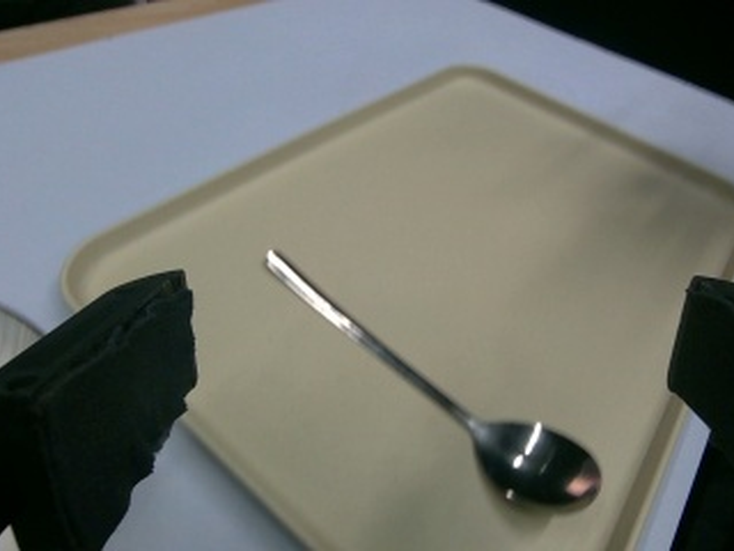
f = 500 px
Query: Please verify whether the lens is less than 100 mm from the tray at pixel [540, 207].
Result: nope
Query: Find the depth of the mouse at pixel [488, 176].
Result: I can't see the mouse here.
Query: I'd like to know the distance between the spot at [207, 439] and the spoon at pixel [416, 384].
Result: about 90 mm
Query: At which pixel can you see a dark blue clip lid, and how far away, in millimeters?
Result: There isn't a dark blue clip lid in this view.
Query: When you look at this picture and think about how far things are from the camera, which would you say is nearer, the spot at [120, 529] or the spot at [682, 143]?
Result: the spot at [120, 529]
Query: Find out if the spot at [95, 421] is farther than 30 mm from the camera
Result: yep
